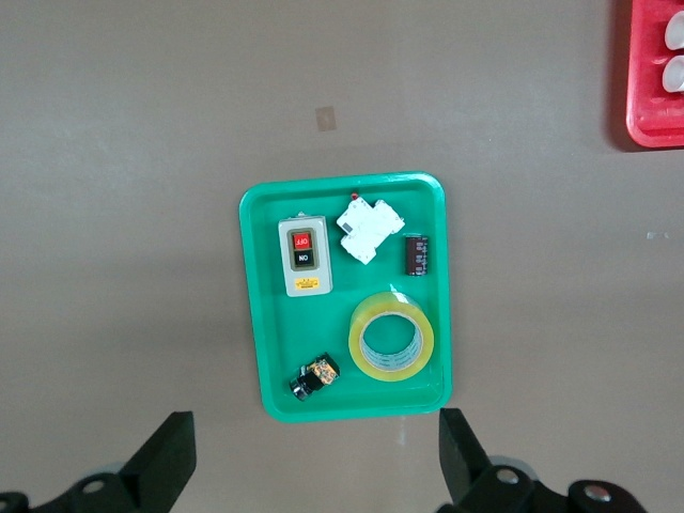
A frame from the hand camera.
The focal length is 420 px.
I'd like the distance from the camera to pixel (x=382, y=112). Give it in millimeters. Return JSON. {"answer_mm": 534}
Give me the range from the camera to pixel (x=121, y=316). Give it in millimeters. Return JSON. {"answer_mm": 587}
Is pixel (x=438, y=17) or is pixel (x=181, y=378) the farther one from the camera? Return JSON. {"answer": "pixel (x=181, y=378)"}
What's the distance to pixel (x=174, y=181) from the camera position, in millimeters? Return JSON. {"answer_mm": 552}
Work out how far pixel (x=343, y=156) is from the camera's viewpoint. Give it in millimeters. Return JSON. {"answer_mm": 545}
